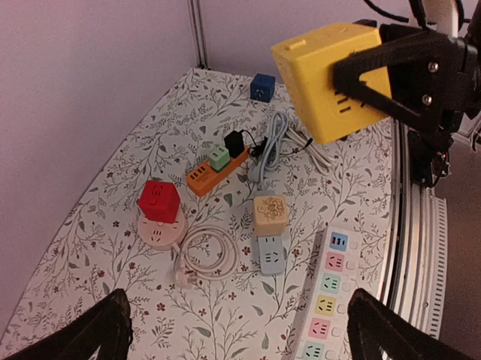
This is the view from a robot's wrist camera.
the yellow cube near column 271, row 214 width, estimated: 2.3 in
